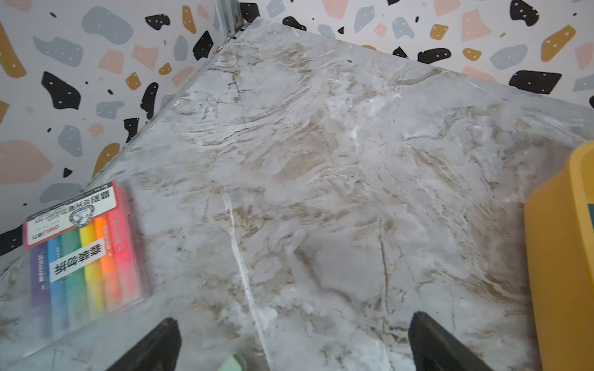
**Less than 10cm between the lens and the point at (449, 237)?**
no

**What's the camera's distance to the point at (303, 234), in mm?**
242mm

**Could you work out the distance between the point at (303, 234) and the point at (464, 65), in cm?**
37.0cm

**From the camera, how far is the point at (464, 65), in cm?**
38.1cm

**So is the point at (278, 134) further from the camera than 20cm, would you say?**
yes

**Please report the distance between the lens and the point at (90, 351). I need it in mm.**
187mm

